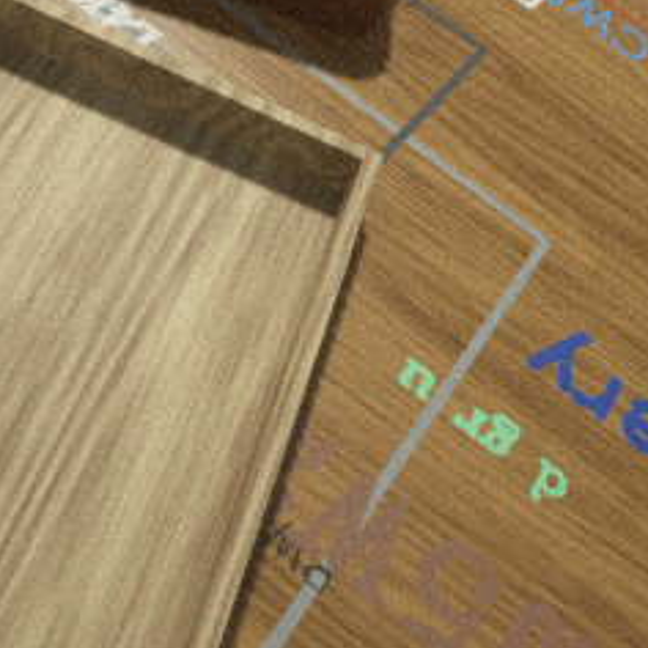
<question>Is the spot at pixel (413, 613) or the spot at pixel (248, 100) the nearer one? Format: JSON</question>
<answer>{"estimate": "spot at pixel (413, 613)"}</answer>
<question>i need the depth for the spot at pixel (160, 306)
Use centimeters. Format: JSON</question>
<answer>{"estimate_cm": 16.9}</answer>
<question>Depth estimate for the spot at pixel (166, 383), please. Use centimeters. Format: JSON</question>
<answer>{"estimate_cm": 16.1}</answer>
